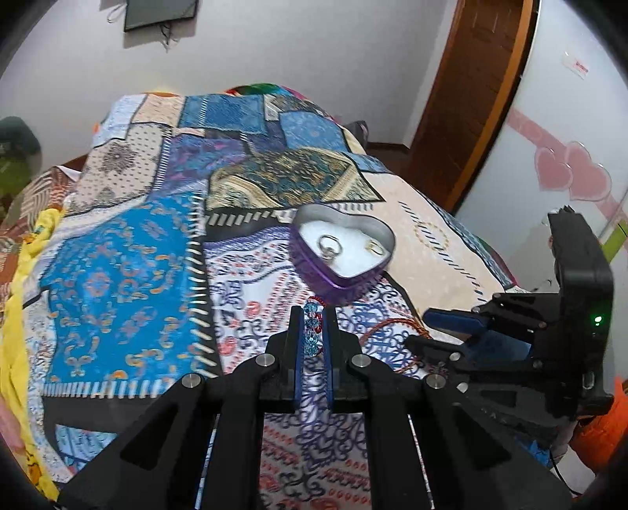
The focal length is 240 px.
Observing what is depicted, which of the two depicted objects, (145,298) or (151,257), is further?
(151,257)

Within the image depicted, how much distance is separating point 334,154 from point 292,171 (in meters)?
0.108

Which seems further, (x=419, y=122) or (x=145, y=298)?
(x=419, y=122)

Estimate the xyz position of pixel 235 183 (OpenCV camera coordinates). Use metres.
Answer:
(-0.095, -0.083, 0.269)

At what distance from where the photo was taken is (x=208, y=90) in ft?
3.479

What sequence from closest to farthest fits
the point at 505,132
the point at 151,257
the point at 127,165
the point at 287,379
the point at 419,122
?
the point at 287,379 < the point at 151,257 < the point at 127,165 < the point at 505,132 < the point at 419,122

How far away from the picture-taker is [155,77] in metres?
0.825

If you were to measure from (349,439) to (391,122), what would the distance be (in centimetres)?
224.8

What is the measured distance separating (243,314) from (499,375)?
191mm

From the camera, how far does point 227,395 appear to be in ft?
0.197

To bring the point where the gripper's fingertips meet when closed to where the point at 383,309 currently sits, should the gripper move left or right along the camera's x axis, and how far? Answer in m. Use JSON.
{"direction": "right", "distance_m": 0.059}

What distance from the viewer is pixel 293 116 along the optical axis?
65.4 centimetres

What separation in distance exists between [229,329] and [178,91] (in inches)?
56.40

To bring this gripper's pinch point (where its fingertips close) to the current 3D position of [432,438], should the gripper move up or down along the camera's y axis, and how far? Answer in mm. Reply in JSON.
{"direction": "down", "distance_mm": 18}

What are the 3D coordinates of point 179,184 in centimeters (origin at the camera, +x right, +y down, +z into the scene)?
(-22.9, -11.6, 35.2)

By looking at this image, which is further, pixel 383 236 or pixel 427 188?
pixel 427 188

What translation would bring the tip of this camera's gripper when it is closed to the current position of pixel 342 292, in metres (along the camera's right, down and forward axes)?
(0.021, -0.004, 0.054)

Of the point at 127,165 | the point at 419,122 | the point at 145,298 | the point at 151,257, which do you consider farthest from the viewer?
the point at 419,122

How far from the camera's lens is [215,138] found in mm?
499

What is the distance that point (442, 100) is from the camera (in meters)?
1.516

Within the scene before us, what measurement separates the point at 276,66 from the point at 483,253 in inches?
58.10

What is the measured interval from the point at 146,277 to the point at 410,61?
86.02 inches

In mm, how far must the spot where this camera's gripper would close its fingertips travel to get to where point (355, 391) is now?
65

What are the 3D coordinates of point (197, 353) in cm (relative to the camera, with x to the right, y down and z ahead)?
(-8.4, 7.2, 14.9)

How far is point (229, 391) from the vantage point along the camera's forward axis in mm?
62

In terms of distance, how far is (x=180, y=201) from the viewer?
267 mm

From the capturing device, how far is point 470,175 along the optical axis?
3.318 ft
